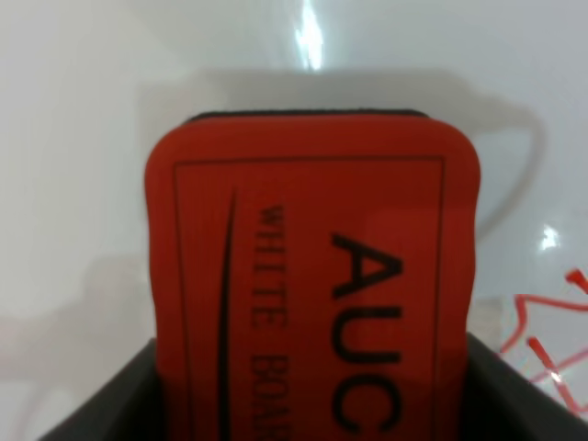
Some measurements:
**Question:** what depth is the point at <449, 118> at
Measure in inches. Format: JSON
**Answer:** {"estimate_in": 7.1}

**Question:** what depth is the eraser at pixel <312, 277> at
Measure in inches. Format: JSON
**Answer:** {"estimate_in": 3.6}

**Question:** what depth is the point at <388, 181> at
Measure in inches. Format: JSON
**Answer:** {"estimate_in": 3.5}

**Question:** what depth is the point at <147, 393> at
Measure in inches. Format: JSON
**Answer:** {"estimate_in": 3.6}

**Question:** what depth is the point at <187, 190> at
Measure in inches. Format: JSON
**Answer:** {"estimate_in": 3.5}

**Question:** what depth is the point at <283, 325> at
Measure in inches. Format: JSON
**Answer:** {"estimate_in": 3.6}

